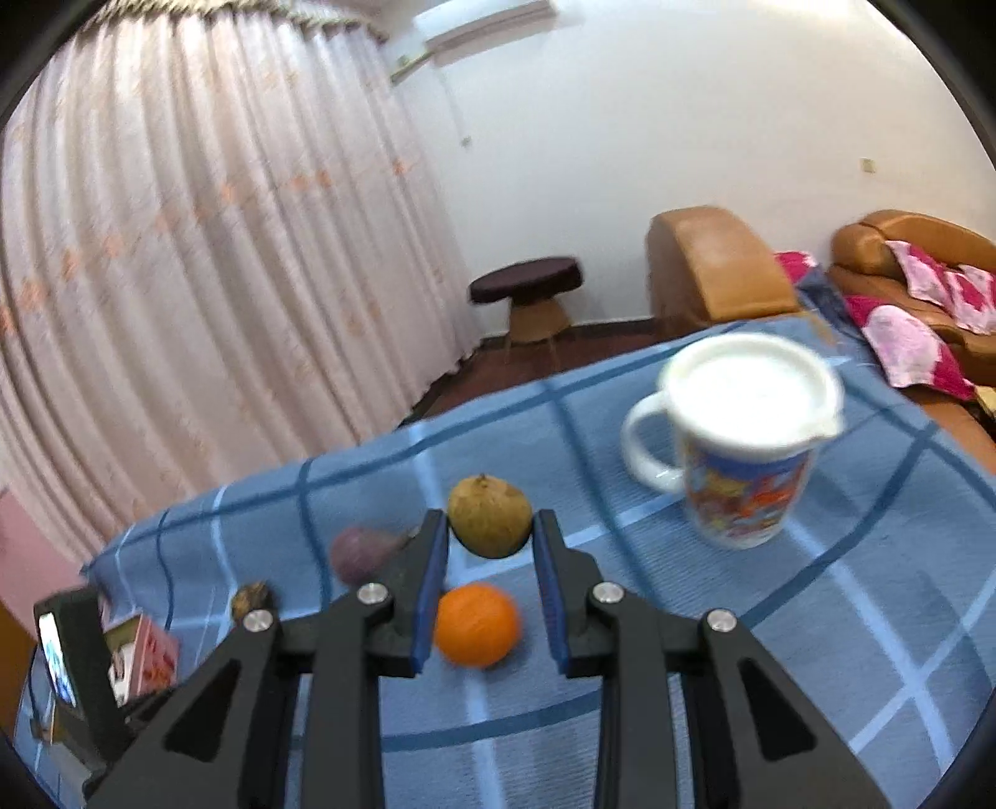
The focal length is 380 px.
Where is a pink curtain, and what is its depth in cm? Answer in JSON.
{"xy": [218, 249], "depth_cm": 95.6}
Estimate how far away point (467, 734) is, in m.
0.14
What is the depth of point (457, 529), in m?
0.12
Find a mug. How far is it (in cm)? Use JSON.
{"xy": [744, 448], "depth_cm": 13.3}
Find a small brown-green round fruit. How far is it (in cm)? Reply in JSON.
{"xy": [489, 514], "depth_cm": 11.4}
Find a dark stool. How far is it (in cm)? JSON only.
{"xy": [526, 287], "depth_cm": 175.8}
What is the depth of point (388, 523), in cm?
26.1
